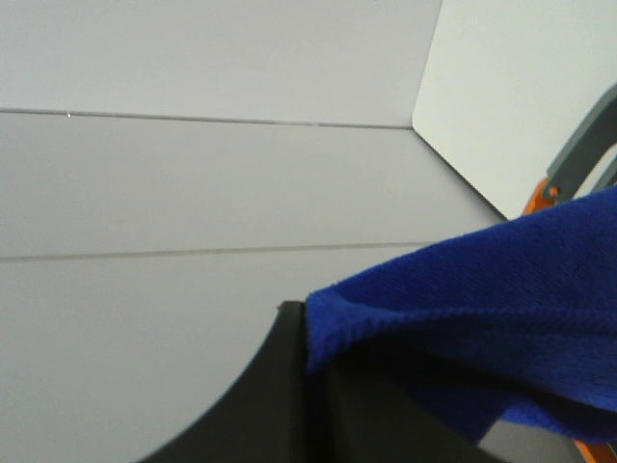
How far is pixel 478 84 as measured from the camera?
0.843 meters

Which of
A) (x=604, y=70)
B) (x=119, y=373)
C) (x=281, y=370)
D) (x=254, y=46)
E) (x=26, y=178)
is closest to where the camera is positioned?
(x=281, y=370)

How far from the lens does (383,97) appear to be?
41.38 inches

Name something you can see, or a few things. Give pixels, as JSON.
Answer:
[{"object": "towel", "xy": [481, 298]}]

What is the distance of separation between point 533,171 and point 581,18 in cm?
21.2

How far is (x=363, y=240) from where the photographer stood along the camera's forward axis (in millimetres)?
716

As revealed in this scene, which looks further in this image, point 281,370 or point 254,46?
point 254,46

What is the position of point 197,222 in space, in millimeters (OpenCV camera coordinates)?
(-160, 17, 696)

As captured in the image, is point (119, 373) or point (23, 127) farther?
point (23, 127)

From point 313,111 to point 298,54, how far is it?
0.434 ft

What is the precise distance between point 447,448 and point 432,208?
785mm

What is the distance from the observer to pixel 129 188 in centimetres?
74.0

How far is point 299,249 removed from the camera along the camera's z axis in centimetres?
67.8

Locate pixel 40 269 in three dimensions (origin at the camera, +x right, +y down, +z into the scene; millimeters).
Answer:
(-316, 70, 571)

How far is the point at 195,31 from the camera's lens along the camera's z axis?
86.6cm

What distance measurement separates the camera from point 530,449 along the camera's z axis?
17.82 inches

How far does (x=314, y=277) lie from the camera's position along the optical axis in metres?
0.632

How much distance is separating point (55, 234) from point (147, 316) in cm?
19.9
